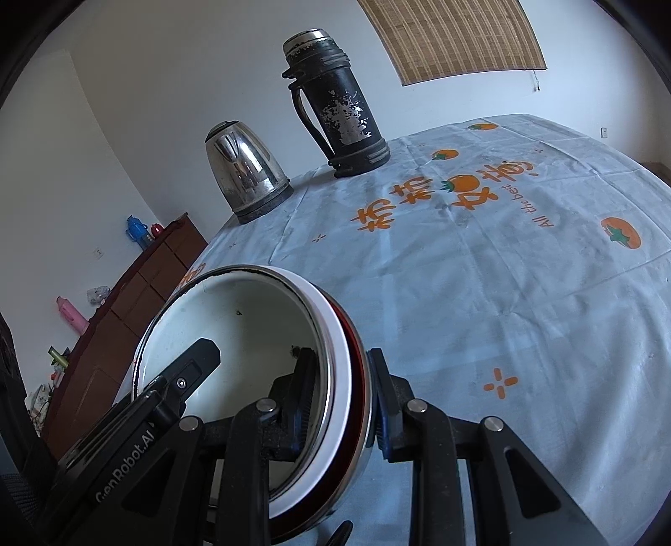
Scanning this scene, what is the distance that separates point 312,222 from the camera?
0.397 m

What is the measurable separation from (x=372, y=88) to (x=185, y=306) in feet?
5.865

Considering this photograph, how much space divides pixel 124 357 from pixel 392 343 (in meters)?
1.989

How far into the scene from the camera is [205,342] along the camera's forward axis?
0.411ft

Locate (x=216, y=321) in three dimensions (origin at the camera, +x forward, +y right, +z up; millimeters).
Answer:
(134, -69, -18)

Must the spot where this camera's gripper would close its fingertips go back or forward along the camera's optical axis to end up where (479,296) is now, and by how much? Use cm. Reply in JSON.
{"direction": "forward", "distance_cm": 4.3}

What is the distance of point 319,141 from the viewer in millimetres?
489

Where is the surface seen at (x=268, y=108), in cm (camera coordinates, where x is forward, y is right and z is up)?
(144.1, -49.1, 126.9)

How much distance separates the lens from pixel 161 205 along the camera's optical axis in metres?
2.082

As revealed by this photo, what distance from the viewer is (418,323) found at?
0.181 metres

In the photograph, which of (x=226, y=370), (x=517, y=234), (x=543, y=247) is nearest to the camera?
(x=226, y=370)

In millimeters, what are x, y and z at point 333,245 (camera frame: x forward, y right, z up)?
(313, -6, 53)

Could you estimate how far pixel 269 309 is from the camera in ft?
0.413

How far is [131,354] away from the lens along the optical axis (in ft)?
4.538

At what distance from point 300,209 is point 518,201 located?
1.219 ft

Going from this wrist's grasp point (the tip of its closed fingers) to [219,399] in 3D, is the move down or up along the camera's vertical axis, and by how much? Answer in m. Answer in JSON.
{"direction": "down", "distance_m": 0.029}

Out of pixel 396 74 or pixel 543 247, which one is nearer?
pixel 543 247

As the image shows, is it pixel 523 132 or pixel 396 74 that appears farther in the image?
pixel 396 74

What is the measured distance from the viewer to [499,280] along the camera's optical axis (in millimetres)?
174

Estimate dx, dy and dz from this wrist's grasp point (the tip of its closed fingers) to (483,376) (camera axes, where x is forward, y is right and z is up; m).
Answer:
(0.002, 0.086, -0.016)

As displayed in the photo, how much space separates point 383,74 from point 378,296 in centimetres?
172.2

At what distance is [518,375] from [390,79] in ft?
5.925

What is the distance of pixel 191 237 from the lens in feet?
7.055

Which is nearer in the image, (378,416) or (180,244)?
(378,416)

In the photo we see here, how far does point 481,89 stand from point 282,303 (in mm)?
1955

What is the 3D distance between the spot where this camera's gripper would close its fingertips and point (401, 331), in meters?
0.070

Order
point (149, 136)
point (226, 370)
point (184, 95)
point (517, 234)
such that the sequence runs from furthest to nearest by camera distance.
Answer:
point (149, 136), point (184, 95), point (517, 234), point (226, 370)
